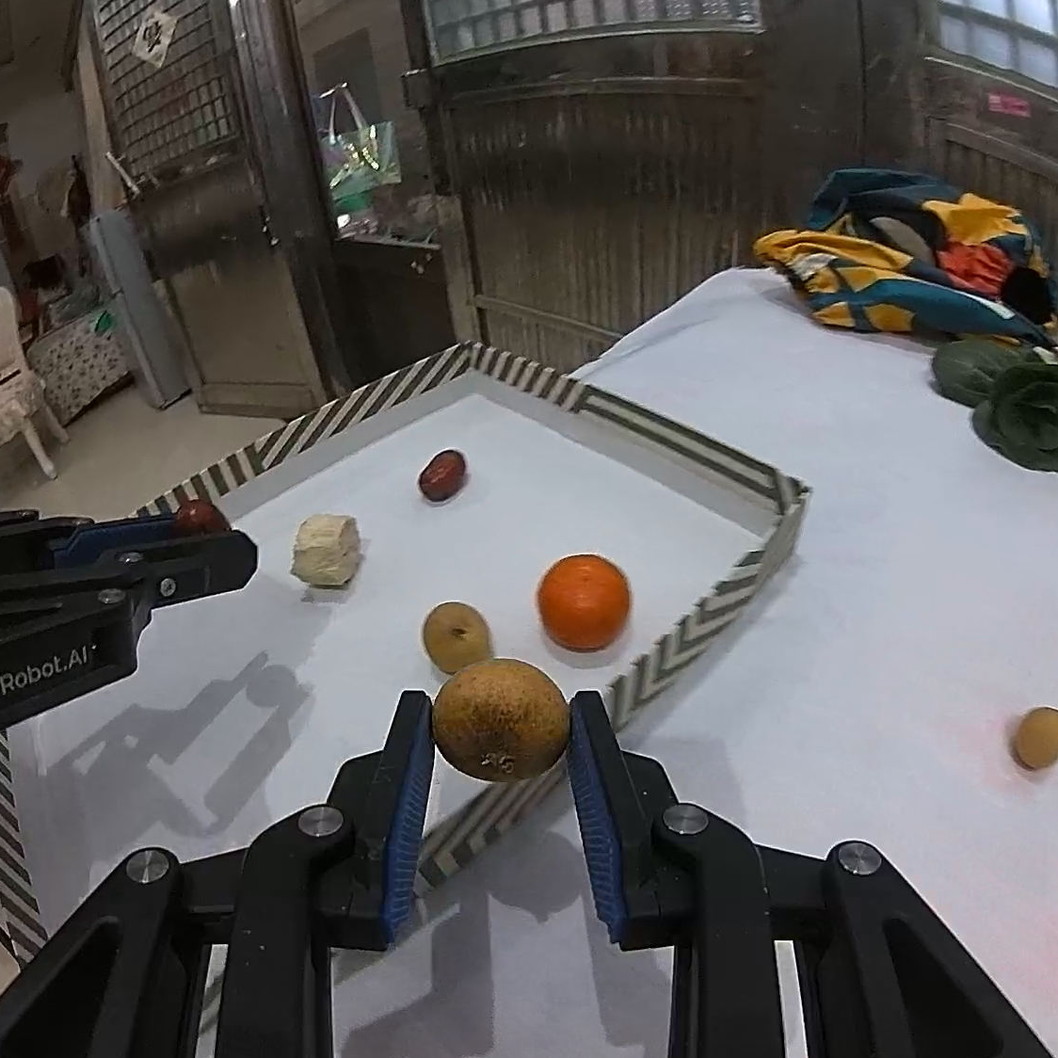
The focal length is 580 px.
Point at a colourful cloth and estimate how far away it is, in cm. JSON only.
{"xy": [942, 296], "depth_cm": 32.9}
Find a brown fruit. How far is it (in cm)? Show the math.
Position in the image: (497, 717)
Edge pixels: (432, 720), (569, 720)
Apparent span = 569 - 432 = 137 px
Real span ≈ 2.7 cm
Distance = focal length * real span / apparent span = 580 * 2.7 / 137 = 11.4 cm
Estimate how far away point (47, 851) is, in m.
0.163
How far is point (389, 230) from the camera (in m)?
1.496
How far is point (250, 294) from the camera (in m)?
1.739
